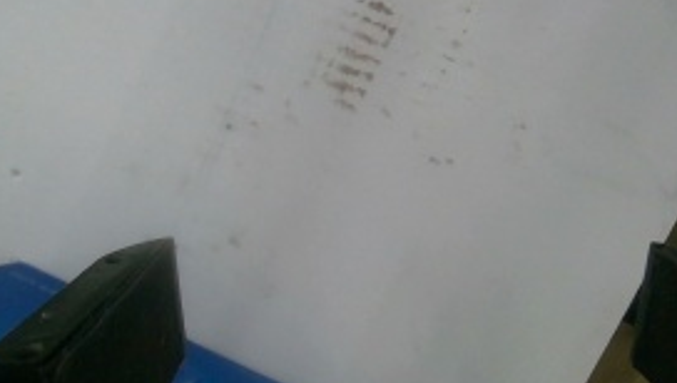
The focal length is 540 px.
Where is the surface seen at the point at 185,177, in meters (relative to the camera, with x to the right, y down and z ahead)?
(-0.100, -0.008, 0.360)

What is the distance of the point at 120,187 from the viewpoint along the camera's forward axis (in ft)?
1.185

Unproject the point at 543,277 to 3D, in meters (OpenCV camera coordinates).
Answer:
(0.138, 0.058, 0.356)

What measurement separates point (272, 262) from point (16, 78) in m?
0.206

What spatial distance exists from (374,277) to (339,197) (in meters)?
0.058

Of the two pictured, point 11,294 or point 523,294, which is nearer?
point 11,294

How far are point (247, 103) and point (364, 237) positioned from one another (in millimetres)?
116

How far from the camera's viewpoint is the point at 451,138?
0.356 m

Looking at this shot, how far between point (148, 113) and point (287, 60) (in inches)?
3.83

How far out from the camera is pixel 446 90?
35.6 cm

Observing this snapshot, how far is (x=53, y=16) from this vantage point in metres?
0.361

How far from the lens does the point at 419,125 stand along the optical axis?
1.171 ft

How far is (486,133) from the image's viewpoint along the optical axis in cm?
35.6

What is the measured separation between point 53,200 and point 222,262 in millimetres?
119

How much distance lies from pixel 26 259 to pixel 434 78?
29.6 centimetres

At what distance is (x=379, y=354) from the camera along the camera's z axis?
1.175 ft

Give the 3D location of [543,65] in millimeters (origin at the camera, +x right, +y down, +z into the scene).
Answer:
(134, -82, 355)

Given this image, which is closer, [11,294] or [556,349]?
[11,294]

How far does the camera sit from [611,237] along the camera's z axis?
35.5cm

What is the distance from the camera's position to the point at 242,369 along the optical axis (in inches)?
13.92

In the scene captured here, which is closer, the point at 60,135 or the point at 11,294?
the point at 11,294
